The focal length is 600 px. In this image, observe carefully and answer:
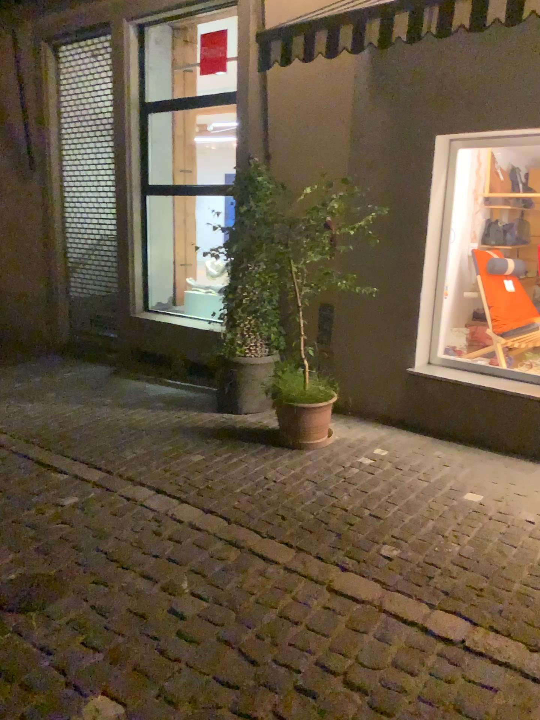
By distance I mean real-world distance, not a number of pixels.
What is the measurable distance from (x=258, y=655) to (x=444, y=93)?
3.82 meters

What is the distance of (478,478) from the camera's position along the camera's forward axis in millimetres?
3801

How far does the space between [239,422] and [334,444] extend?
0.83m

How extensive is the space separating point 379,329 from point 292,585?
8.45 ft

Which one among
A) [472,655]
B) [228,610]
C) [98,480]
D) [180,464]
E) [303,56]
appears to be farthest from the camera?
[180,464]

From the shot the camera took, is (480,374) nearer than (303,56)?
No

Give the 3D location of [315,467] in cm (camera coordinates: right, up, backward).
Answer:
(31, -78, -405)

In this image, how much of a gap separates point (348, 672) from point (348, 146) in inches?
152

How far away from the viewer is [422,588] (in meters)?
2.75

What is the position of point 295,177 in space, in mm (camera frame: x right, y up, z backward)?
(217, 1434, -4902)

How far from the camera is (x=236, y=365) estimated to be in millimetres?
4785

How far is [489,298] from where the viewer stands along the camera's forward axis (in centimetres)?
477

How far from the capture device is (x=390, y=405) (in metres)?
4.88

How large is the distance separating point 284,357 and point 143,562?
2153mm

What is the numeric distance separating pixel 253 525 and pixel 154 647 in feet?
3.41

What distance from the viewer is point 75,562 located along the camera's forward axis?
9.60 feet

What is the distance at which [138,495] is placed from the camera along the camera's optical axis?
3.68 metres

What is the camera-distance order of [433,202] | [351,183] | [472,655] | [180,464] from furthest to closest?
1. [351,183]
2. [433,202]
3. [180,464]
4. [472,655]

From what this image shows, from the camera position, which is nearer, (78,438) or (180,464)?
(180,464)

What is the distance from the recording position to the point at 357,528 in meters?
3.25

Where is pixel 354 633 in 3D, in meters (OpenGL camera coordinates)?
(0.35, -1.16, -2.46)

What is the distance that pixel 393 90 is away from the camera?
453 cm

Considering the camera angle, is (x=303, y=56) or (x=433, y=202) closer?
(x=303, y=56)
